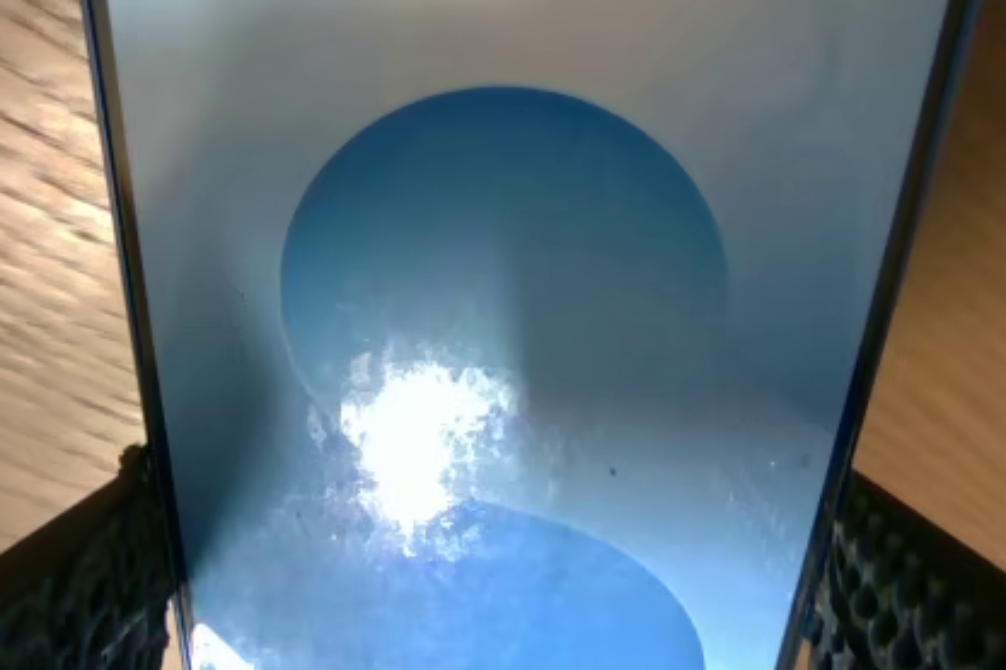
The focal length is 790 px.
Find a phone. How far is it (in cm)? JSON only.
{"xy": [530, 47], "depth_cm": 7.2}
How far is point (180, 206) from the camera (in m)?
0.078
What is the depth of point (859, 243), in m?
0.077
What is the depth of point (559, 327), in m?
0.080
